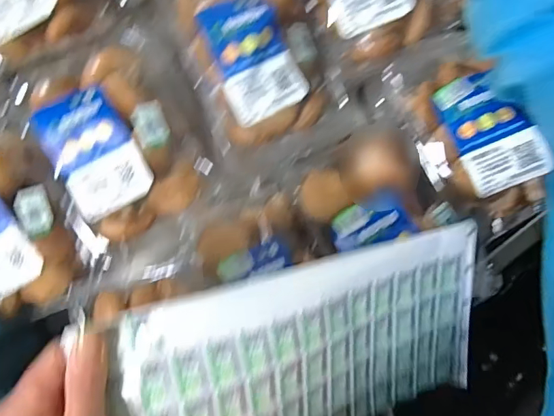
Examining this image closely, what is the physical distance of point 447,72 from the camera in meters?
0.44

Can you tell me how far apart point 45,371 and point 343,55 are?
335mm

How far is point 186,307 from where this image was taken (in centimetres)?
28.7

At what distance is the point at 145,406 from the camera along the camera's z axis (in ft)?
0.93

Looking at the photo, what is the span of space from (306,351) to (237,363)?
0.156 ft

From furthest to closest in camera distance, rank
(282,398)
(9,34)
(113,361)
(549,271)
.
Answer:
(9,34) → (549,271) → (282,398) → (113,361)

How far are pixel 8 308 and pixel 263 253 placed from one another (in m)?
0.23

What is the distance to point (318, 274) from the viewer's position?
0.31m

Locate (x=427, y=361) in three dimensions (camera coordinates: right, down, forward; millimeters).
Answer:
(117, 119, 392)

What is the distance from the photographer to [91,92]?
0.39m

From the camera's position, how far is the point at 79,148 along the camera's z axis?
1.272ft

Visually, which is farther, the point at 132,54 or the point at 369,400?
the point at 132,54

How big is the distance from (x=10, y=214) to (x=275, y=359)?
25.0 cm

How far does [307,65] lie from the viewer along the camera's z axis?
415 mm

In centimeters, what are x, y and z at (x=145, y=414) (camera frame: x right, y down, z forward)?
(-7.6, 11.9, 28.3)

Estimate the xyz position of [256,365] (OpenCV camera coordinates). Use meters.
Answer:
(-0.013, 0.096, 0.301)

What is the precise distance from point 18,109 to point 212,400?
295 millimetres

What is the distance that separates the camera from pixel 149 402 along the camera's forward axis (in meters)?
0.28

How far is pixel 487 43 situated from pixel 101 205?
1.026ft

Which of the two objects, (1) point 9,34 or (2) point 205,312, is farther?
(1) point 9,34

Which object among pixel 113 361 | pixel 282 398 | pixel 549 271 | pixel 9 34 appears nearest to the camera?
pixel 113 361

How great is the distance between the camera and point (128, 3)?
0.44 m
